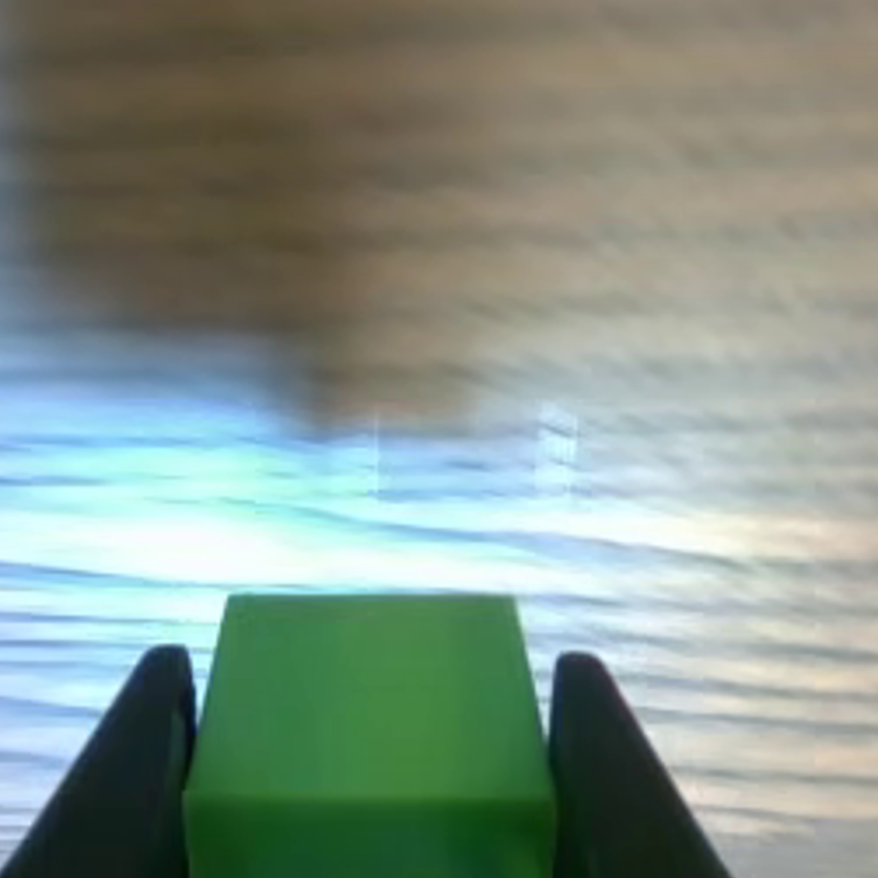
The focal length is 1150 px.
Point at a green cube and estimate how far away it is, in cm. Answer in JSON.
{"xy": [372, 788], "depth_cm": 7.8}
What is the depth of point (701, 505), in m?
0.158
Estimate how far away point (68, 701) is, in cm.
16.3
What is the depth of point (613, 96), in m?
0.138
